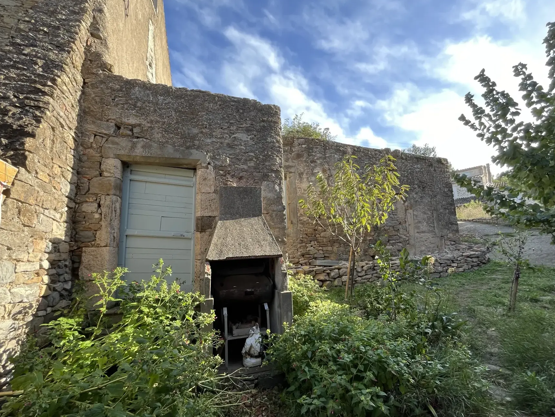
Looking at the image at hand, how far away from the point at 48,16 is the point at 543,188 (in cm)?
608

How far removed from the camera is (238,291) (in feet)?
10.5

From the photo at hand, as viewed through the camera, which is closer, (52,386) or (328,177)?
(52,386)

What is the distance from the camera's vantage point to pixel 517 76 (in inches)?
106

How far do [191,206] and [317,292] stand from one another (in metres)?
2.83

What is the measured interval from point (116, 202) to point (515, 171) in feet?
15.2

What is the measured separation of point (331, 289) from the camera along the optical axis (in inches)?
243

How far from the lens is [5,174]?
2346mm

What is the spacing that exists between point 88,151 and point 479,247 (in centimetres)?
1277

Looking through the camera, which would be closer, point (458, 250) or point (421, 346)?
point (421, 346)

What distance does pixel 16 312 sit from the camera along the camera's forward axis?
2486 millimetres

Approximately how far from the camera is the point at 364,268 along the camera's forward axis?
7031 mm

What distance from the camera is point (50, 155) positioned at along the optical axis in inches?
117

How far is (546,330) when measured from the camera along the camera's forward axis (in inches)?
131

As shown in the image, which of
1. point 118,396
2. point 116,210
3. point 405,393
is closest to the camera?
point 118,396

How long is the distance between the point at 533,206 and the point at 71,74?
17.8 feet

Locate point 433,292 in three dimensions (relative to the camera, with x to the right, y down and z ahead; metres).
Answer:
(3.02, 1.63, 4.91)

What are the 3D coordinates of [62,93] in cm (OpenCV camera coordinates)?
(-257, -137, 321)

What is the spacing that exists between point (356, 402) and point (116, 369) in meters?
2.39

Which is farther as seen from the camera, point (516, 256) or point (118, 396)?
point (516, 256)

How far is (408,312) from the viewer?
3.62 m

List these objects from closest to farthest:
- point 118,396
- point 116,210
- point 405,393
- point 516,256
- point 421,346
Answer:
point 118,396 < point 405,393 < point 421,346 < point 116,210 < point 516,256

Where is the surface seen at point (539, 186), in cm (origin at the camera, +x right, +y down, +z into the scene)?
(252, -21, 245)
